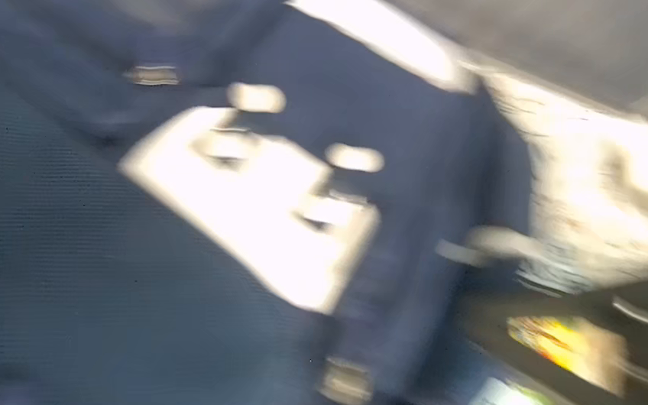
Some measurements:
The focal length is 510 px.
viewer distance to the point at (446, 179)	294 mm
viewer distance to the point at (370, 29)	352 mm
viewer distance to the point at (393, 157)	301 mm
